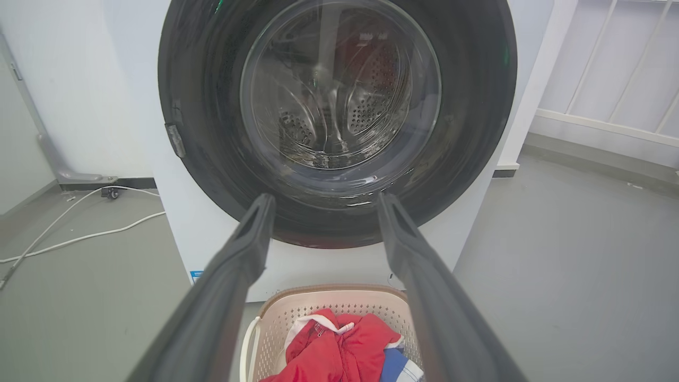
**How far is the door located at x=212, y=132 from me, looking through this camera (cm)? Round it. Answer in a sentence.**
The estimated depth of the door located at x=212, y=132 from the camera is 37 cm.

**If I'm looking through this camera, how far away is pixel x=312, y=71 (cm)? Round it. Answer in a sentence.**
Pixel x=312, y=71 is at a depth of 40 cm.

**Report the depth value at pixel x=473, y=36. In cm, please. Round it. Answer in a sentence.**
In camera coordinates, pixel x=473, y=36 has a depth of 33 cm.

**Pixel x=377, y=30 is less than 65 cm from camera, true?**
yes

